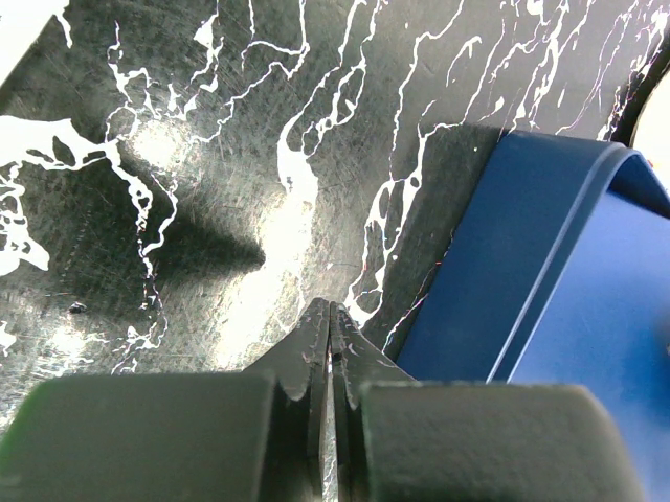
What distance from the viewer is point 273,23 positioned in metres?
0.131

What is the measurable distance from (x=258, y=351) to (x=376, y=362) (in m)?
0.098

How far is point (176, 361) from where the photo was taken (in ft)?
0.502

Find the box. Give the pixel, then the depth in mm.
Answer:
(544,272), 182 mm

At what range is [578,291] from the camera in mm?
249

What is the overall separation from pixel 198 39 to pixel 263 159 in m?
0.042

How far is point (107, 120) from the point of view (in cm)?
11.4

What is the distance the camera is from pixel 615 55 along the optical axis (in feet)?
0.846

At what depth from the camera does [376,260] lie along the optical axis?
0.196 metres

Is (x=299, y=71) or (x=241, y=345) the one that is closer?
(x=299, y=71)

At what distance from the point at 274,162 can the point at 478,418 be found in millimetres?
129

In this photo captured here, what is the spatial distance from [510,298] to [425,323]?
5.0 cm

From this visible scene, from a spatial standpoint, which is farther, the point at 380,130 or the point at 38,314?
the point at 380,130

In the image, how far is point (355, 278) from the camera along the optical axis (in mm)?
192

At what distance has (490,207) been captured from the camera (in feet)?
0.694

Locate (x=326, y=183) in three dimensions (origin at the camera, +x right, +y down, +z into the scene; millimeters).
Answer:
(-4, -29, 164)

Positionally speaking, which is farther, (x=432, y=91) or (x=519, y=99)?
(x=519, y=99)

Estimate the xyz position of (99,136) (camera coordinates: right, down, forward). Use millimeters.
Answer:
(-67, -33, 114)
